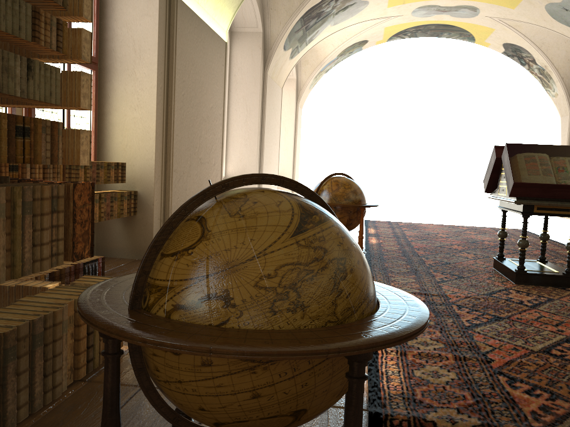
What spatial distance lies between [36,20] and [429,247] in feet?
29.5

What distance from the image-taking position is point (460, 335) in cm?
506

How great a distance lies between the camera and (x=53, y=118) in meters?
7.08

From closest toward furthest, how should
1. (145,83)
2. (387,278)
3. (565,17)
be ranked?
(387,278), (145,83), (565,17)

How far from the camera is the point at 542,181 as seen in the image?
7280 millimetres

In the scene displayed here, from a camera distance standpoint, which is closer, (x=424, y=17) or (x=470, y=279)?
(x=470, y=279)

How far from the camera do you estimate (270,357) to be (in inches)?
58.3

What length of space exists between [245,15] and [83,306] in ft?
48.0

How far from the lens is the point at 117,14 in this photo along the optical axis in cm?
811

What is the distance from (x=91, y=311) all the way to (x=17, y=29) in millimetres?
2341

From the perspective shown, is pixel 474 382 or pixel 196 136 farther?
pixel 196 136

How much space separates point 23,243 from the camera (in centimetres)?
352

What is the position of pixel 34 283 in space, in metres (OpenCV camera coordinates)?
(-2.10, 0.58, 4.67)

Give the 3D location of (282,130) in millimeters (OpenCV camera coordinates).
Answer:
(-93, -3539, 23675)

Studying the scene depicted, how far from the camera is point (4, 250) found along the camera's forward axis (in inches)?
131

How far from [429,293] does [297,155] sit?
1853 centimetres

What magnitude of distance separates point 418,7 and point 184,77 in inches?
541

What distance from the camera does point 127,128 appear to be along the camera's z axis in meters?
8.22

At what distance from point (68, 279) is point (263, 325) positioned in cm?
453

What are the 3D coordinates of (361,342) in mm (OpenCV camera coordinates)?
(219, 369, 1581)

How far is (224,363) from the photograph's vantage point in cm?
168

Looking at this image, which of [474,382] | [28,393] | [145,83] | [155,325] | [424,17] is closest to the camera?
[155,325]
